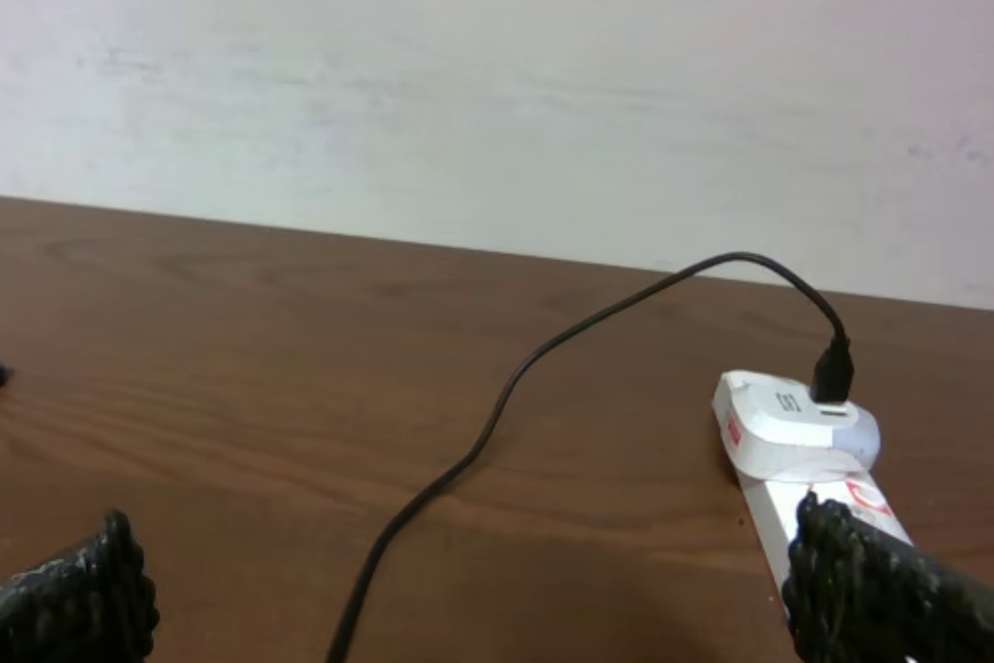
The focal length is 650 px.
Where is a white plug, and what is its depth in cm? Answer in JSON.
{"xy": [795, 440], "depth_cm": 31.1}
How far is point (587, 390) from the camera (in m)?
0.427
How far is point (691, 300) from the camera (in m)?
0.546
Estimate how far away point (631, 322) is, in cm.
51.0
